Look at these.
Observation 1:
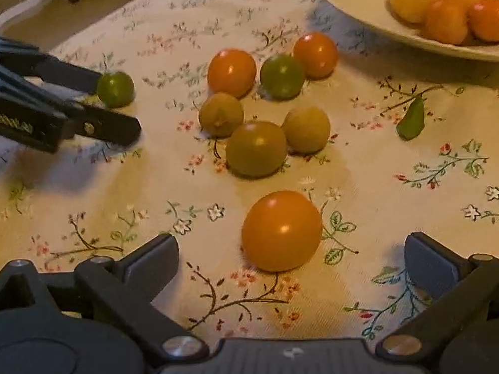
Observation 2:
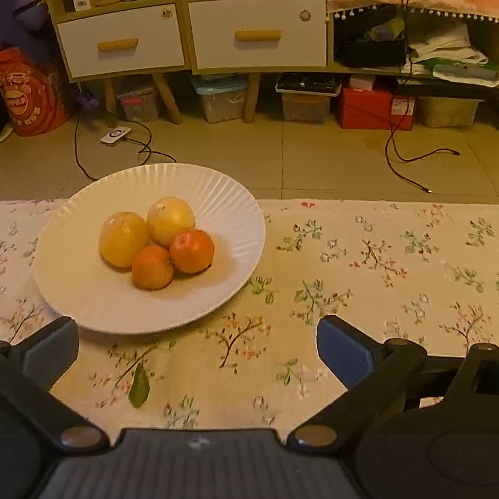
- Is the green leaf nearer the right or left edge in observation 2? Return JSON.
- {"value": "left"}
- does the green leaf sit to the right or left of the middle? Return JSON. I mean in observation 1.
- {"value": "right"}
